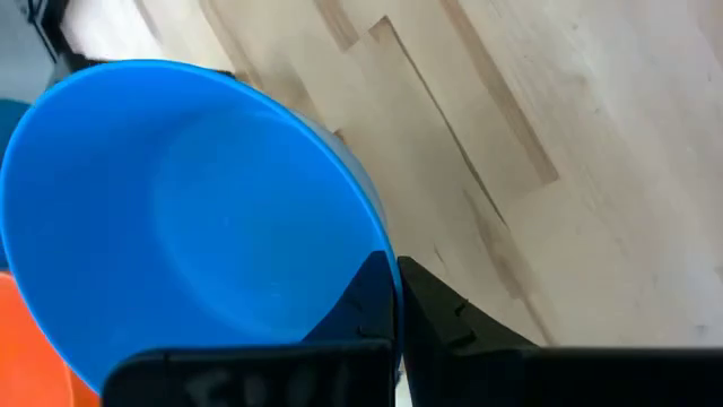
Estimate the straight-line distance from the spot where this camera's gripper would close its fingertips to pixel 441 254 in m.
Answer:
0.17

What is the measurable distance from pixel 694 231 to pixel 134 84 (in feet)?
0.88

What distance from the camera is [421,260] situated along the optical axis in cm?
28.7

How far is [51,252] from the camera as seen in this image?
0.11 m

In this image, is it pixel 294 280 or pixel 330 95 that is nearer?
pixel 294 280

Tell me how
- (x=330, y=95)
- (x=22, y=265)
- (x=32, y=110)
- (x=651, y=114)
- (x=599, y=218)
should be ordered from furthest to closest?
(x=330, y=95) > (x=599, y=218) > (x=651, y=114) > (x=22, y=265) > (x=32, y=110)

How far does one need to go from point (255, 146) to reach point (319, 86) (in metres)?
0.18

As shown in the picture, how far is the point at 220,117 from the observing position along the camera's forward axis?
12.4cm

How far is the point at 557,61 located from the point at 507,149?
5.7cm

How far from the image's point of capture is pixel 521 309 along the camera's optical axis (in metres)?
0.26

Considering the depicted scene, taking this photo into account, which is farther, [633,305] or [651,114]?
[633,305]

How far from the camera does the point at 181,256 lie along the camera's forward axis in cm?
14.7

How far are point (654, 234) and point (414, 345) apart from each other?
7.96 inches

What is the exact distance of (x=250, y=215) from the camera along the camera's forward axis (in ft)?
0.46

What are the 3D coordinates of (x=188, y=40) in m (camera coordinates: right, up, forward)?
(-0.171, 0.161, 0.350)

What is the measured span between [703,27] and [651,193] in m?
0.09

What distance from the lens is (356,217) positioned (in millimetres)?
127

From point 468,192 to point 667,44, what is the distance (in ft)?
0.43

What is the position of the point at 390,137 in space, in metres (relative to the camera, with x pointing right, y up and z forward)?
(0.019, 0.052, 0.274)

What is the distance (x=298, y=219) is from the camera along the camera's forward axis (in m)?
0.14

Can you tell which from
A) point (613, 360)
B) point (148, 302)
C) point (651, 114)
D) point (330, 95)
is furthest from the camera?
point (330, 95)

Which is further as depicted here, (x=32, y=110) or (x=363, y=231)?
(x=363, y=231)

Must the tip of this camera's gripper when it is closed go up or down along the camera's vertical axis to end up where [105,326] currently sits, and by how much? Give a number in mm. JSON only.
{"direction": "down", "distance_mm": 22}

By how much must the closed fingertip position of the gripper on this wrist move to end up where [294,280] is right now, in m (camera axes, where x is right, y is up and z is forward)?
(-0.038, -0.010, 0.034)

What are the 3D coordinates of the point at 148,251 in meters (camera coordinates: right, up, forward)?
(-0.084, -0.017, 0.140)

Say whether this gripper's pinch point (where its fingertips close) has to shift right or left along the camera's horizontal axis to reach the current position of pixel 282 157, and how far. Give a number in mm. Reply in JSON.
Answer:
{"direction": "left", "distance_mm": 39}

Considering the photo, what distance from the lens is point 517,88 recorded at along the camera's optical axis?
22.4 cm
